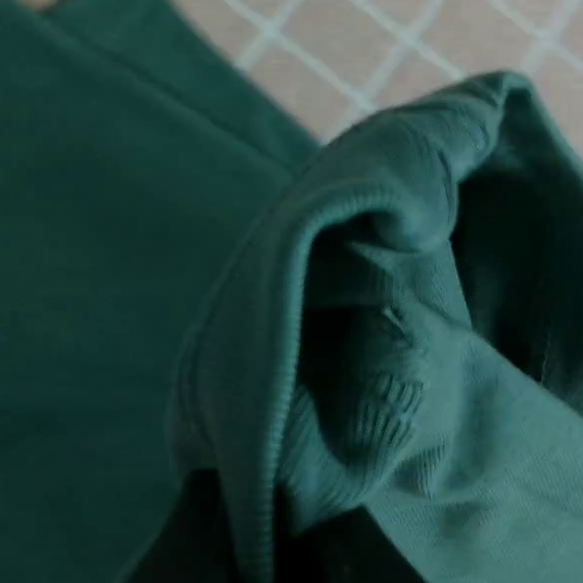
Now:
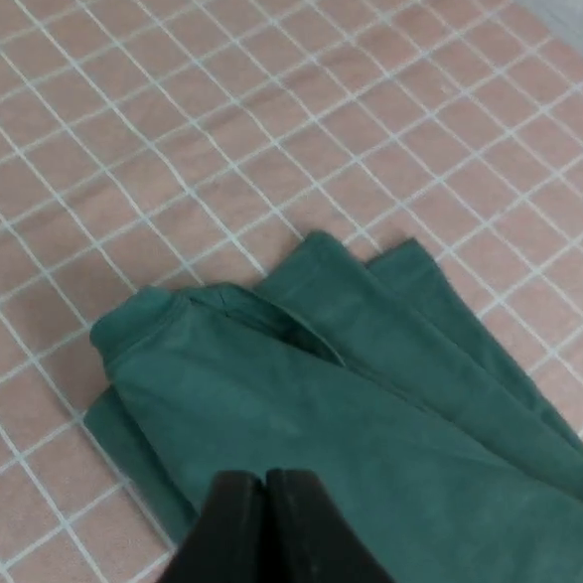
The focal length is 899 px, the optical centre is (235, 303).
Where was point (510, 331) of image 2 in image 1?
[292, 79]
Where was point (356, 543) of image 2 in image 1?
on the gripper
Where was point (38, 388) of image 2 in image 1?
out of view
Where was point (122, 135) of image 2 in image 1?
out of view
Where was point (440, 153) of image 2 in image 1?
out of view
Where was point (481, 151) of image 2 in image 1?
out of view
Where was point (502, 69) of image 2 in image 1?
out of view
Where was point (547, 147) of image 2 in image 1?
out of view
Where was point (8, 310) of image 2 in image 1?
out of view
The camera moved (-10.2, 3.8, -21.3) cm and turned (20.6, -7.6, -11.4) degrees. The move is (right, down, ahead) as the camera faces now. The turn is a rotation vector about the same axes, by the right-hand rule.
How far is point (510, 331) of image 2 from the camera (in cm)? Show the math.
Match in image 1: (292, 79)
Lens distortion: small
Without the rotation = (292, 79) rotated by (-20.6, 7.6, 11.4) degrees = (423, 432)
Parallax in y = 432 - 331 = 101 px
Pixels from centre = 432 - 303 = 129 px
Depth = (focal length · move down - pixels from centre · move ahead) / parallax = (899 · 3.8 - 129 · (-21.3)) / 101 = (3416.2 - (-2747.7)) / 101 = 6163.9 / 101 = 61.0 cm
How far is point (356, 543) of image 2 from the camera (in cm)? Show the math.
Match in image 1: it moves with the camera, so can't triangulate
Estimated depth ≈ 9.4 cm
